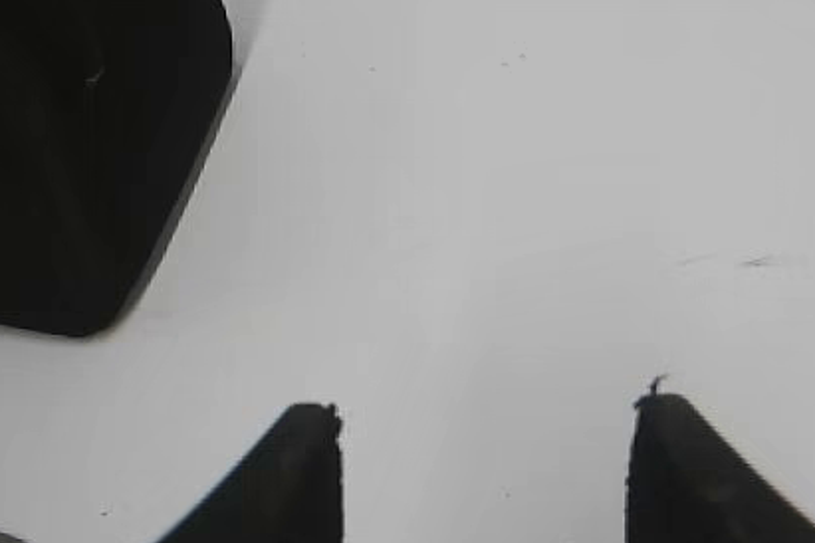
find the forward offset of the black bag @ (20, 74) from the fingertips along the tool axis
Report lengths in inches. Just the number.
9.3
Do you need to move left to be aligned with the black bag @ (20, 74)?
Yes.
